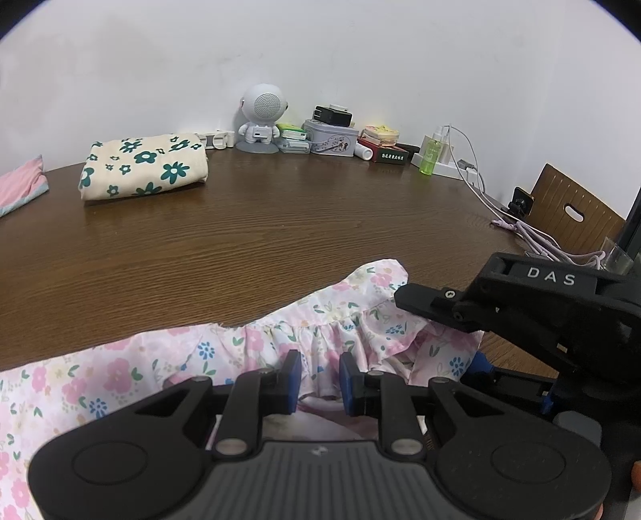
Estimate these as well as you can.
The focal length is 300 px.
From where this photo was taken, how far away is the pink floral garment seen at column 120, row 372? 12.0 centimeters.
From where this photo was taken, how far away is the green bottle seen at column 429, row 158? 62.1 centimeters.
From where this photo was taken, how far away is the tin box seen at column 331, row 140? 55.1 centimeters.
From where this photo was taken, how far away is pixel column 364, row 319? 17.7 centimeters.
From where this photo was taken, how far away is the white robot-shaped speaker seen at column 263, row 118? 46.8 centimeters.
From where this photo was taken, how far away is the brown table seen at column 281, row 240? 27.8 centimeters.
